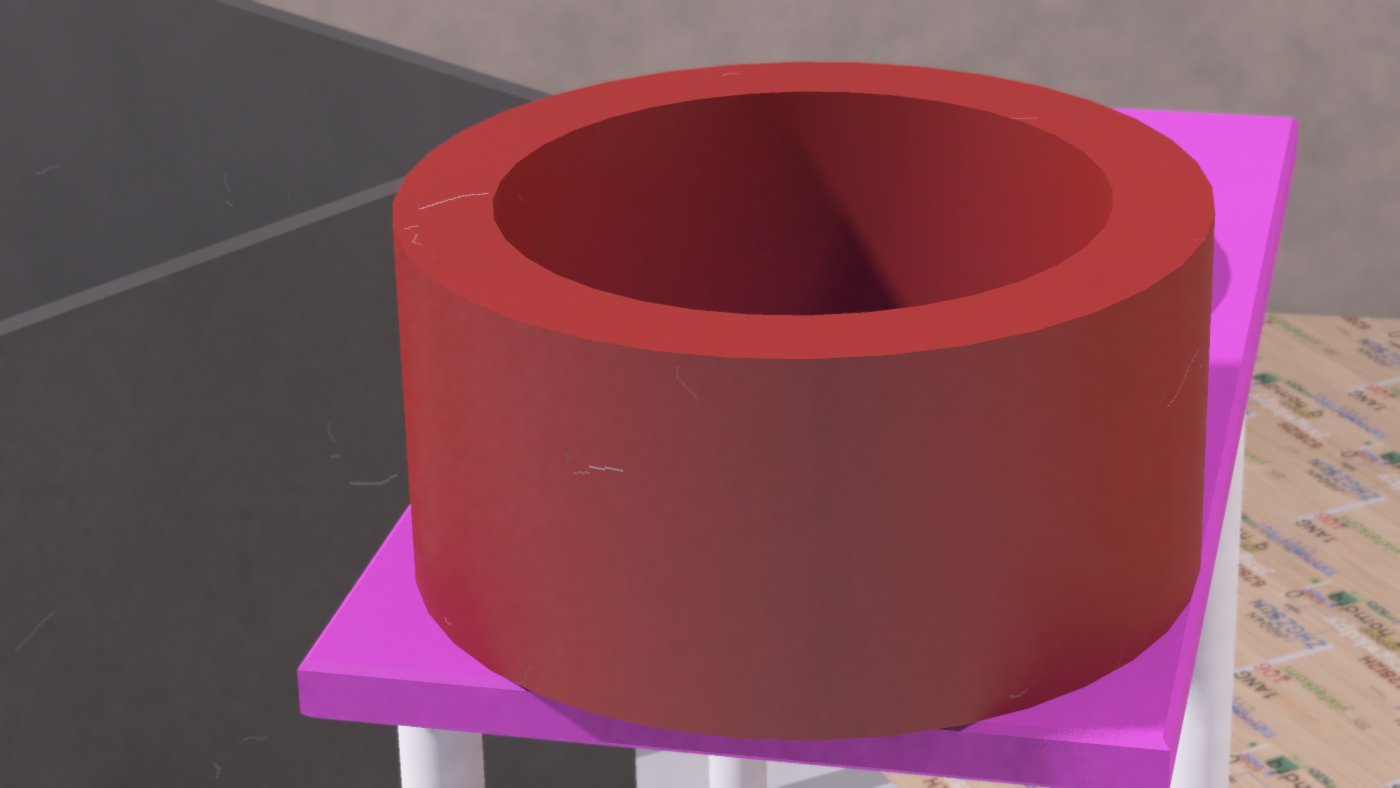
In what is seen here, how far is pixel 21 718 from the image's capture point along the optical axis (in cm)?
71.1

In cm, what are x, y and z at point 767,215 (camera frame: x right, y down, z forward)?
(0.9, -2.4, 46.8)

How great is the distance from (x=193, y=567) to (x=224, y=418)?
0.033m

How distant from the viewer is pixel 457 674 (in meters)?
0.417

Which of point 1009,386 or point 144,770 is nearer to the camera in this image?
point 1009,386

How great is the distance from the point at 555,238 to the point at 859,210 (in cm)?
4.3

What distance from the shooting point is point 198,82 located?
0.889 metres

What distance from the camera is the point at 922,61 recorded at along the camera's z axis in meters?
3.182

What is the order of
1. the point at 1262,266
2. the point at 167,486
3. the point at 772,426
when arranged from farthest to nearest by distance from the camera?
1. the point at 167,486
2. the point at 1262,266
3. the point at 772,426

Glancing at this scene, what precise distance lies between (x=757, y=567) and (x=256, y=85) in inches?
19.84

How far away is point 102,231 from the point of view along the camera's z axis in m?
0.942

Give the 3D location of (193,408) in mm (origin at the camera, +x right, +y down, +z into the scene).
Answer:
(-105, 3, 722)

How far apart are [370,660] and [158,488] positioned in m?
0.309

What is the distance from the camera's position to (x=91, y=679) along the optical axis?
0.722 meters

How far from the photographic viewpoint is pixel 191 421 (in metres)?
0.722

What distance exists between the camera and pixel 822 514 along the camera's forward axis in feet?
1.274

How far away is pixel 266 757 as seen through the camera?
0.765m

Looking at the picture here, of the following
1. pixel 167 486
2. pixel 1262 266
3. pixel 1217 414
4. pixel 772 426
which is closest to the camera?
pixel 772 426

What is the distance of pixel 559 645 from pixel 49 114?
569 millimetres

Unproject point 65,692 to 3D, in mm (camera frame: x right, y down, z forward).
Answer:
(-131, 62, 718)

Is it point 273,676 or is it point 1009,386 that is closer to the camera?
point 1009,386

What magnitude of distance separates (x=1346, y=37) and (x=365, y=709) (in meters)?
2.773

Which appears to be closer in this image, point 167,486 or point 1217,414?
point 1217,414
